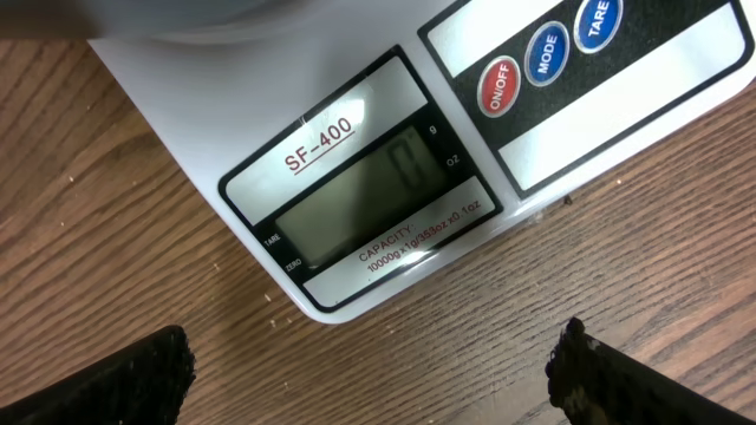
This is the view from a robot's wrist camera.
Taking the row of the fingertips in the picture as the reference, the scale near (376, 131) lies above it.
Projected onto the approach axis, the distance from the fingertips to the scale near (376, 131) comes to 3.7 cm.
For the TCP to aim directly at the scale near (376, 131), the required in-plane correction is 0.0 cm right and 4.5 cm up.
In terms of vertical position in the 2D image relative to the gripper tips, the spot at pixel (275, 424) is further down.
